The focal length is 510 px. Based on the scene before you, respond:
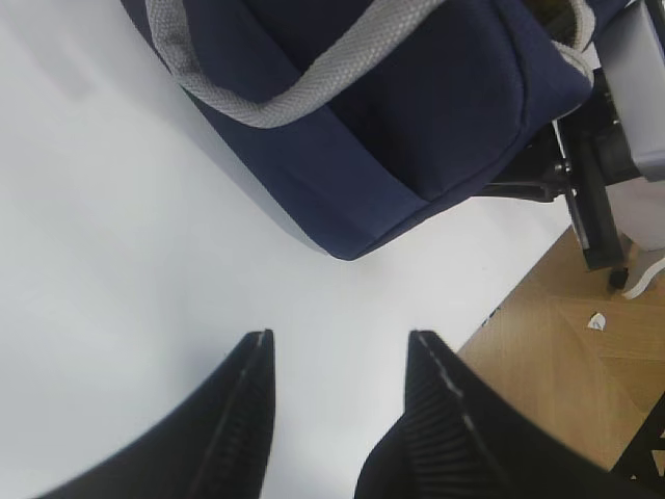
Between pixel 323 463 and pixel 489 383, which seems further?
pixel 489 383

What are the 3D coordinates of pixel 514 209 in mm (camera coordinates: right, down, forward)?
(145, -18, 409)

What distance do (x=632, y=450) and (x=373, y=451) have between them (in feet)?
1.205

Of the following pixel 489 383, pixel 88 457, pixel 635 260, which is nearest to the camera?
pixel 88 457

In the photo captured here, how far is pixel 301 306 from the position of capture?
0.342m

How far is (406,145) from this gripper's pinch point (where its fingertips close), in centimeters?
13.7

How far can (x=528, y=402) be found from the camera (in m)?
1.406

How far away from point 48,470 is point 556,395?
56.53 inches

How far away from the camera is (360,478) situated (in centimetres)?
33.2

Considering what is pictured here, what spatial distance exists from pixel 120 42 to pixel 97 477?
0.335 m

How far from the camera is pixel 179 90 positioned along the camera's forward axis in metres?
0.345

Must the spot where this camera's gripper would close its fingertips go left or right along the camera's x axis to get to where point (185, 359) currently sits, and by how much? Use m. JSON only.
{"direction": "left", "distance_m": 0.093}

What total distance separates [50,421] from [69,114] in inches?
7.15

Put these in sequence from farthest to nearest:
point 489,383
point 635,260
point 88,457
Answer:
point 635,260 → point 489,383 → point 88,457

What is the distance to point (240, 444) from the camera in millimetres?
82

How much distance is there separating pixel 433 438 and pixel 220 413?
4.0 cm

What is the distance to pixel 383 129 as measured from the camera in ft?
0.761

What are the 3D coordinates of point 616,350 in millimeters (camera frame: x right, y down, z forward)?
(855, 356, 1554)

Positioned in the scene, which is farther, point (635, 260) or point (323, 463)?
point (635, 260)

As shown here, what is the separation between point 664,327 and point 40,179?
1.838m

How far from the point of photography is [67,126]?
0.319m

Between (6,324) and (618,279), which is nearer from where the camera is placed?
(6,324)

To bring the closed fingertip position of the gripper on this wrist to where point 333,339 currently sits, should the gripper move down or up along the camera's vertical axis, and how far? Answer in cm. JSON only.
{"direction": "down", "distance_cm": 3.7}

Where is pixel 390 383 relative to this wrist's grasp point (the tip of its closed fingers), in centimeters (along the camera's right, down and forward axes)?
(3.7, 6.8, 23.0)

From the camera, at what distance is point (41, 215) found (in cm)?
30.5

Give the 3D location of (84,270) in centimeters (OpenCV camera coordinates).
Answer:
(-14.8, 2.3, 30.7)

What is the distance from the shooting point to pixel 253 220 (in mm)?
343
